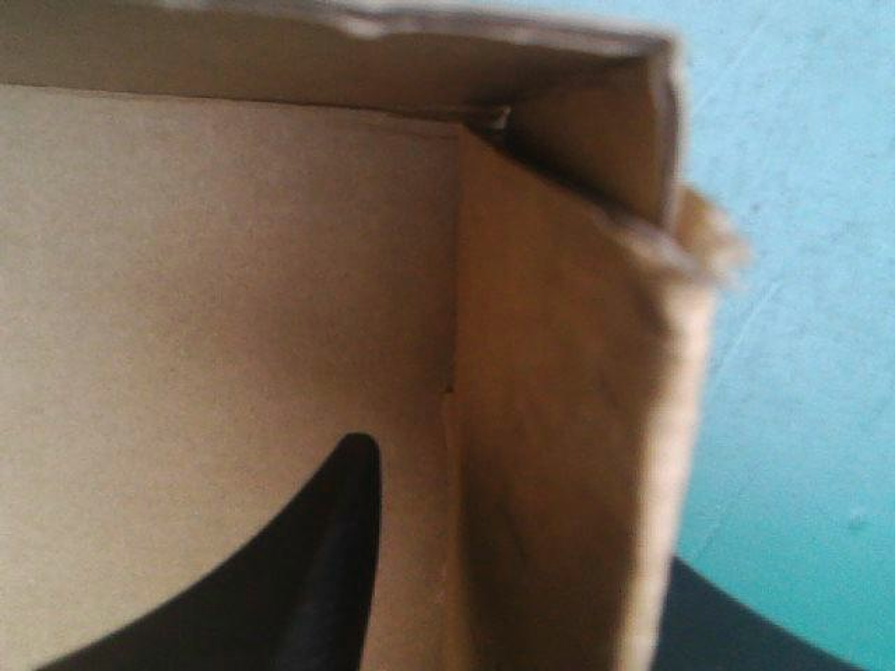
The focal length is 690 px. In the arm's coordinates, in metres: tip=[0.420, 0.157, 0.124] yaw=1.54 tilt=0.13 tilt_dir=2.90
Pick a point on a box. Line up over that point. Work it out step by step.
Box: at (297, 224)
Going straight down, the gripper lands at: (448, 409)
Offset right in the picture ≈ -0.032 m
Offset up in the picture ≈ 0.042 m
Picture right, in the arm's axes = (cos(yaw), sin(yaw)) = (cos(1.54), sin(1.54)) = (0.031, 1.000)
Picture up, in the arm's axes = (-sin(yaw), cos(yaw)) = (-1.000, 0.031)
Move = offset right × picture right + offset up × picture up = -0.032 × (0.031, 1.000) + 0.042 × (-1.000, 0.031) = (-0.043, -0.031) m
New position = tip + move = (0.420, 0.157) + (-0.043, -0.031) = (0.377, 0.126) m
Distance to move = √((-0.043)² + (-0.031)²) = 0.053 m
Lined up to begin with (within 0.02 m)? 0.053 ≥ 0.02, so no
